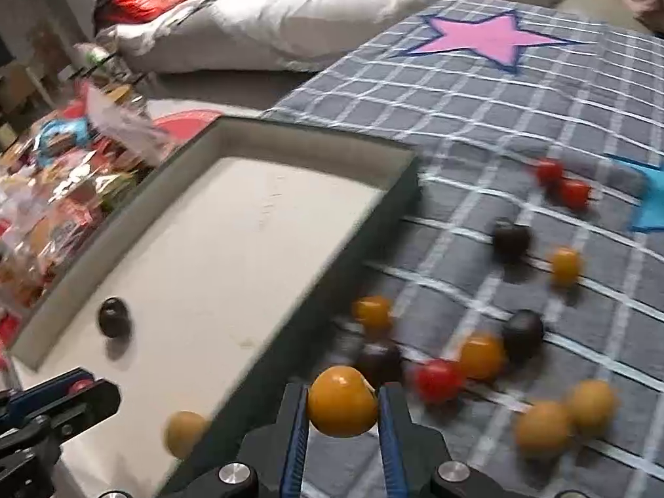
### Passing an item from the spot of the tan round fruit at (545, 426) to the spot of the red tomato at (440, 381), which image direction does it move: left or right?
left

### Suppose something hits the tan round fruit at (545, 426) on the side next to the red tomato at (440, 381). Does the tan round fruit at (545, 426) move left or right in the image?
right

